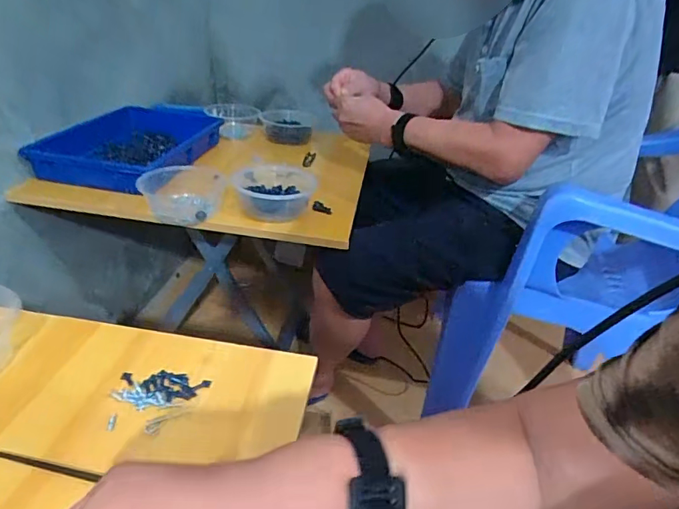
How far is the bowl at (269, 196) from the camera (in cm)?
81.9
